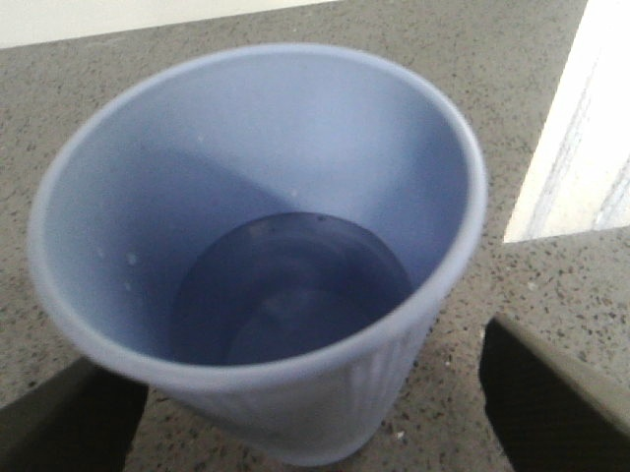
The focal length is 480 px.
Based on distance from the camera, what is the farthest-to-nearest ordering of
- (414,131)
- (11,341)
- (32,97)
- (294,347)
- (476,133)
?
(32,97), (476,133), (11,341), (294,347), (414,131)

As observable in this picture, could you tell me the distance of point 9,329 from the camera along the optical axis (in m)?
0.20

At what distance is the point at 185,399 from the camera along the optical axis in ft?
0.24

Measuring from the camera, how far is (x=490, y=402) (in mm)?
104

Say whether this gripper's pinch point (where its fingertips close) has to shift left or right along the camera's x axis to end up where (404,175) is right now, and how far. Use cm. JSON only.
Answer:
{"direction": "right", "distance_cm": 1.8}

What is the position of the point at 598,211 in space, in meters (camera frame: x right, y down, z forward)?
(0.119, -0.006, 0.207)

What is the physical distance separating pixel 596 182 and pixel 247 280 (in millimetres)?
168

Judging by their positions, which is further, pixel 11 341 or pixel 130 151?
pixel 11 341

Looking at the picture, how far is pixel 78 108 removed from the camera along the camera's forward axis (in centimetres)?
28.4

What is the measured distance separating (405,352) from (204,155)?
6.6cm

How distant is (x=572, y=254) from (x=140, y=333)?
0.552 ft

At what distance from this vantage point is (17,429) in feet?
0.24

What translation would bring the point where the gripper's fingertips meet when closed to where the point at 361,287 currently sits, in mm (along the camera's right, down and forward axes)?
(12, -14, 23)

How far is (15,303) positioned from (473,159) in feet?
0.66

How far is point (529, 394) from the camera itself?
3.48 inches

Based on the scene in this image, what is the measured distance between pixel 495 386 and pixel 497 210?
0.410ft

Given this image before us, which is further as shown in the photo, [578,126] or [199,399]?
[578,126]

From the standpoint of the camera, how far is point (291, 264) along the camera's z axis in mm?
142

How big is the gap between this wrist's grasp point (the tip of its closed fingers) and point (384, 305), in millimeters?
29

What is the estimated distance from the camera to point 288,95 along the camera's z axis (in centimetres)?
11.3

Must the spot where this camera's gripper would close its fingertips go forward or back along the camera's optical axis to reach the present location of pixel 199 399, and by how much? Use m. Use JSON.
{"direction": "back", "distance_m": 0.046}

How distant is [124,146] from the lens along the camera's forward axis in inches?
4.14

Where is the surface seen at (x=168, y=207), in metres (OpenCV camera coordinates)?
(-0.036, -0.004, 0.115)

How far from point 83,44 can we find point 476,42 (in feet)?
0.84

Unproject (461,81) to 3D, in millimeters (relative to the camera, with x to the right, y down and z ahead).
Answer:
(79, -81, 270)

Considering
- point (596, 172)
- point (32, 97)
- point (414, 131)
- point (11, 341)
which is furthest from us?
point (32, 97)
